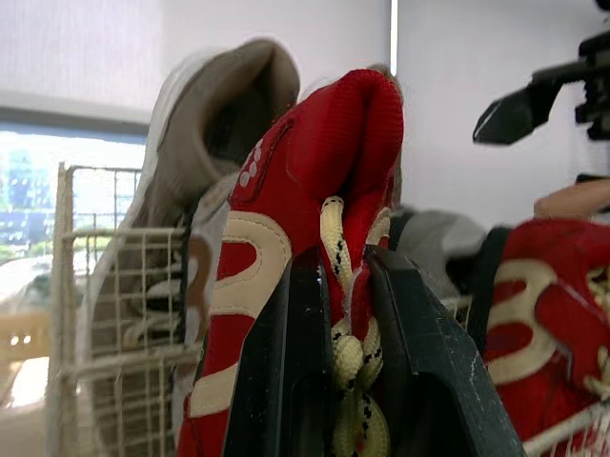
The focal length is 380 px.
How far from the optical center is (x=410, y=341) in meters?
0.062

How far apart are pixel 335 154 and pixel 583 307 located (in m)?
0.150

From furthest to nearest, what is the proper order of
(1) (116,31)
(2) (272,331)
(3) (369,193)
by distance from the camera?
(1) (116,31) → (3) (369,193) → (2) (272,331)

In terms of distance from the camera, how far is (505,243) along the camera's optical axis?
19.7cm

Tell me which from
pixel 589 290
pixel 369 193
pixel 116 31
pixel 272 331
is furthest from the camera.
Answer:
pixel 116 31

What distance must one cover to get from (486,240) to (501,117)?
0.075 metres

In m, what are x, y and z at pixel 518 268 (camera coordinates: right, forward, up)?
(0.104, 0.187, -0.019)

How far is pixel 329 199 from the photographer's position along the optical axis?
0.301 feet

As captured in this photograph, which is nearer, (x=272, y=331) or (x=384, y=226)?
(x=272, y=331)

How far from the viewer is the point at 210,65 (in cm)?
20.4

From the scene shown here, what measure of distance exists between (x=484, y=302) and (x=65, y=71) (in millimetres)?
986

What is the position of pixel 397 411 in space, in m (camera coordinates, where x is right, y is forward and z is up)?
(0.015, 0.062, -0.030)

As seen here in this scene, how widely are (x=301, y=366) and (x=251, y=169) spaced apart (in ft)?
0.237

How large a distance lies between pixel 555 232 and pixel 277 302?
0.172 meters

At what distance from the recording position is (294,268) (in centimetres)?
7.8

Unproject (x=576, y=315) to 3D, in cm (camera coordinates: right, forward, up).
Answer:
(11.9, 16.7, -3.8)

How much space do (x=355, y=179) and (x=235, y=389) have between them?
0.055 m

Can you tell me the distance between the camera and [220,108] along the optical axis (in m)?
0.208

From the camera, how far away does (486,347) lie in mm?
187

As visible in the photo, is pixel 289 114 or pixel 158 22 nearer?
pixel 289 114

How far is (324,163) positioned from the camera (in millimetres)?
88

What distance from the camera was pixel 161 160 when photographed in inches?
7.94
